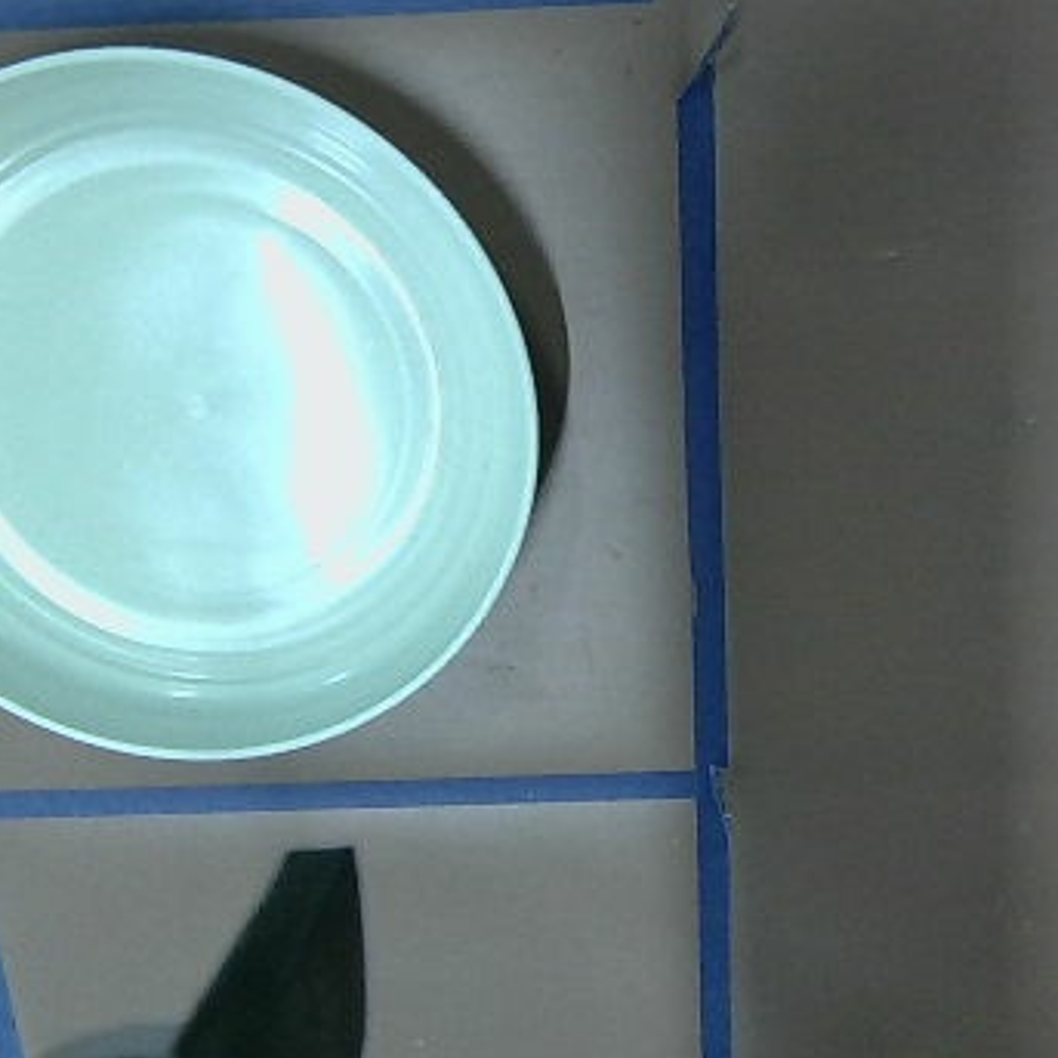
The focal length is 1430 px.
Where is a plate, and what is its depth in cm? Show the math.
Location: (171, 411)
Edges: (166, 50), (166, 757)
Size in the image = 757 - 50 = 707 px
Physical size ≈ 18.5 cm
Distance from the camera = focal length · physical size / size in the image = 1430 · 18.5 / 707 = 37.4 cm
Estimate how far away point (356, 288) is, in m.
0.35
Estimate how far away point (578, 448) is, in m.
0.37
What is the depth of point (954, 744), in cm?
40.3
